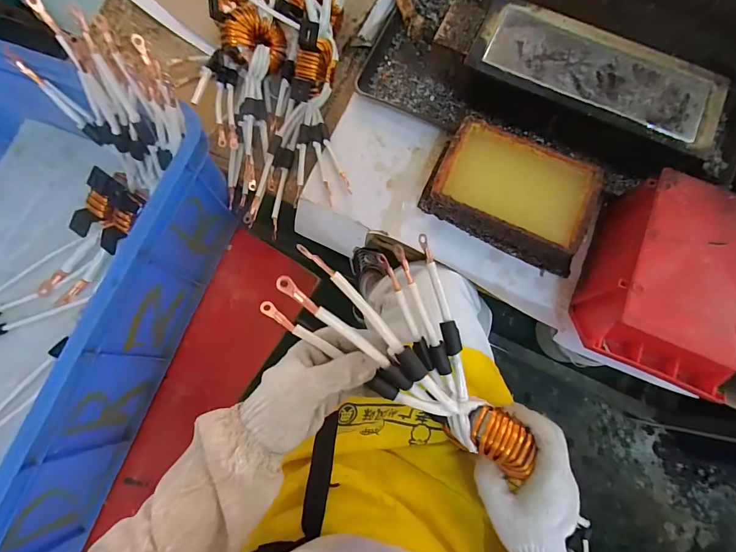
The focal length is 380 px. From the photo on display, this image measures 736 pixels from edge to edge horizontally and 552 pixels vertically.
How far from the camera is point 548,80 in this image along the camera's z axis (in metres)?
0.503

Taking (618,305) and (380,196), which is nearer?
(618,305)

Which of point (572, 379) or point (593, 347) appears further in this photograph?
point (572, 379)

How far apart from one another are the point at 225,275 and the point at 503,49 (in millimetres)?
528

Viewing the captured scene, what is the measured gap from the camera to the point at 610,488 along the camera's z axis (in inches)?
44.97

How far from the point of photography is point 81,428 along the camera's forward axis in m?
0.455

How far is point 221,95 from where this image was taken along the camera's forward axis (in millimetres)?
579

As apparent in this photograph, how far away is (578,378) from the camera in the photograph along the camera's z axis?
3.694 ft

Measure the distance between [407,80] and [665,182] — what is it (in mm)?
390

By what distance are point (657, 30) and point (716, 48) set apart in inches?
3.75

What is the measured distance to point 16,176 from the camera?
646 mm

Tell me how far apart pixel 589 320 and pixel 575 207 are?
0.487ft

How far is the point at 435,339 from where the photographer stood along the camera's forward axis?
1.167 ft

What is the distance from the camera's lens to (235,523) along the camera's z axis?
0.310m

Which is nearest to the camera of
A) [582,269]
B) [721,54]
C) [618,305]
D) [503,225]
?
[618,305]

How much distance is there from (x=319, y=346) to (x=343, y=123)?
15.23 inches

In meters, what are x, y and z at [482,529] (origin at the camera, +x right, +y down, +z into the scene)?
(0.121, 0.266, 0.392)

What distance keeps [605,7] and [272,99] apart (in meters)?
0.577

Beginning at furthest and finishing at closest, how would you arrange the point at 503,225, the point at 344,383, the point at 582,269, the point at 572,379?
the point at 572,379 → the point at 582,269 → the point at 503,225 → the point at 344,383

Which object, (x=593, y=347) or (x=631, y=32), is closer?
(x=593, y=347)

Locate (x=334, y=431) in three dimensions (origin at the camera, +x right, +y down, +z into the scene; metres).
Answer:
(-0.038, 0.177, 0.436)

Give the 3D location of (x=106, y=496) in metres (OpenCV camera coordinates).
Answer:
(-0.351, 0.297, 0.526)

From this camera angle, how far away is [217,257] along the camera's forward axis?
1.985ft
